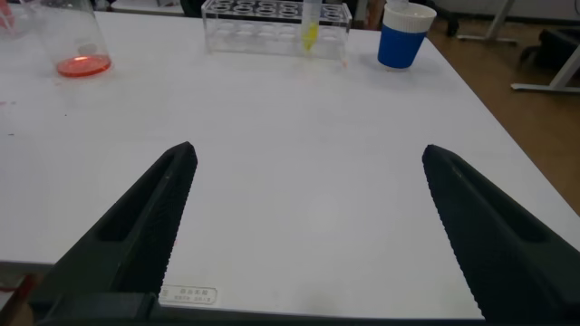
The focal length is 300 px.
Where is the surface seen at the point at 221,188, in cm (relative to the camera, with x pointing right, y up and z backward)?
(-6.5, -2.2, -28.7)

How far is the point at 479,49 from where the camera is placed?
250.9cm

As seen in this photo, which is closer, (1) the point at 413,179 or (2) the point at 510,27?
(1) the point at 413,179

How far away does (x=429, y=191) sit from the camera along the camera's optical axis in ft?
0.979

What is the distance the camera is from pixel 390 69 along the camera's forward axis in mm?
500

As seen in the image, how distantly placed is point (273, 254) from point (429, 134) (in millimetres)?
258

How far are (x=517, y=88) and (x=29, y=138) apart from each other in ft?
8.276

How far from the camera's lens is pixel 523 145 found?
1.562 meters

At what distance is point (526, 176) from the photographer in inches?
12.79

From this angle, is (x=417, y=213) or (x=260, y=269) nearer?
(x=260, y=269)

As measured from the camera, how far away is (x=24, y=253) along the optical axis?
0.744 ft

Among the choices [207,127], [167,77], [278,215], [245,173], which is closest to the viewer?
[278,215]

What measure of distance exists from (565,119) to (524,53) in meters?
0.959

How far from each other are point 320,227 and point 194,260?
4.27 inches

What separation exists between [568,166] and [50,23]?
2034 mm

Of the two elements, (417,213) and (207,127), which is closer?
(417,213)

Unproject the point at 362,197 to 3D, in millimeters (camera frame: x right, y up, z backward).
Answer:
(73, -31, -288)

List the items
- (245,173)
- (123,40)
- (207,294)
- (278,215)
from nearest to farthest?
(207,294) < (278,215) < (245,173) < (123,40)

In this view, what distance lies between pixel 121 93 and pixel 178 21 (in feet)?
0.942

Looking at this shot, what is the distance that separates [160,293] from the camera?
0.210 metres

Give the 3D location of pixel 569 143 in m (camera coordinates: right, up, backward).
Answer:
(1.540, 0.124, -1.591)

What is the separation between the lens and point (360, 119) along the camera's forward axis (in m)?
0.388

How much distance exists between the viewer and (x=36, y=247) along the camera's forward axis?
23.1 cm
